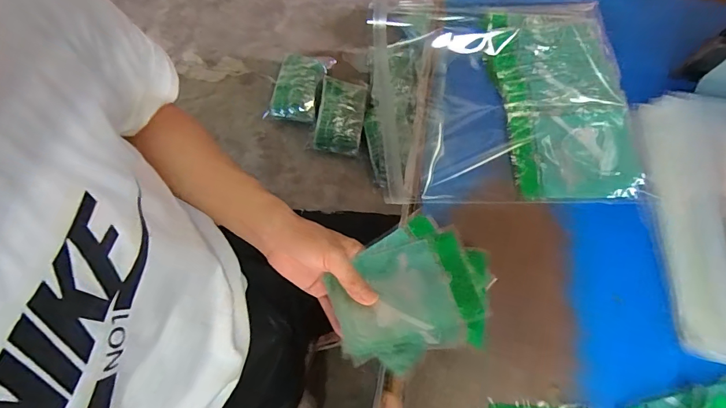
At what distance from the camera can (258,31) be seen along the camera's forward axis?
4.970 ft

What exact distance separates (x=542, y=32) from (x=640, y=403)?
1.424 ft

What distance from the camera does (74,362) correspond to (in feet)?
0.866

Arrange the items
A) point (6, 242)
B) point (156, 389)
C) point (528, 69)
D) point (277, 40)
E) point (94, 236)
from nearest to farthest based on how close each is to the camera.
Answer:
point (6, 242) < point (94, 236) < point (156, 389) < point (528, 69) < point (277, 40)

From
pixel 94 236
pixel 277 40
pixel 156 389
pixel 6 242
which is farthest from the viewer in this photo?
pixel 277 40

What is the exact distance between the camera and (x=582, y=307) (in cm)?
42.4

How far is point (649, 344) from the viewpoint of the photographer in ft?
1.339

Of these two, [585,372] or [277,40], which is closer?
[585,372]

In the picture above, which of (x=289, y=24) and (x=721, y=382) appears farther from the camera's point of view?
(x=289, y=24)

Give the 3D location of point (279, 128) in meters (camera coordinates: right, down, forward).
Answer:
(-0.284, -0.259, 1.349)

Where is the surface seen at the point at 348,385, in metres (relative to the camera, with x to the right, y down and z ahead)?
(-0.040, 0.489, 1.069)

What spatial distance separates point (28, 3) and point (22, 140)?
0.273ft

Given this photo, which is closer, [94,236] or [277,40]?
[94,236]

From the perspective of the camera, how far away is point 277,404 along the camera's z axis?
1.718ft

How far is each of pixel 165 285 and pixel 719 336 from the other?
1.790 ft

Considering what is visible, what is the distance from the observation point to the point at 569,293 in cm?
43.0

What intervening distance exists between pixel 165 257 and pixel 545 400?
381mm

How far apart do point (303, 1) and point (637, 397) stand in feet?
5.455

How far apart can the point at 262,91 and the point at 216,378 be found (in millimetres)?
1178

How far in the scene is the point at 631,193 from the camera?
46.1cm

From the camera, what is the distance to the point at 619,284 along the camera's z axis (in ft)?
1.404

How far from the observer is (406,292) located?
40.4 cm

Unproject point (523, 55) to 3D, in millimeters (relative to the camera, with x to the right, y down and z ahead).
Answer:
(206, -190, 506)
